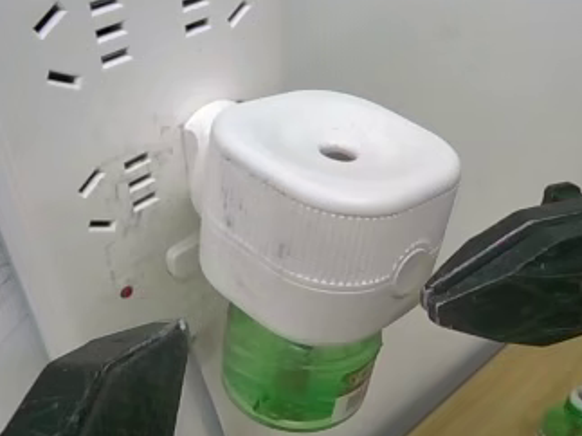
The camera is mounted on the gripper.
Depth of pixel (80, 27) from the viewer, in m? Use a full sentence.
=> The z-distance from the camera to pixel (80, 27) is 0.161m.
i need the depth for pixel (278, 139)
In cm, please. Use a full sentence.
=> The estimated depth of pixel (278, 139) from the camera is 16.0cm.
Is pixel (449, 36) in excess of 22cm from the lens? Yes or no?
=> Yes.
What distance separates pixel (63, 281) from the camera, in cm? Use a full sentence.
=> Pixel (63, 281) sits 19.3cm from the camera.
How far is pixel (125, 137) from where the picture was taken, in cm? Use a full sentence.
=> Measured from the camera, pixel (125, 137) is 18.0cm away.
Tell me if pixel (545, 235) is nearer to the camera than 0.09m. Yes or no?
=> No.
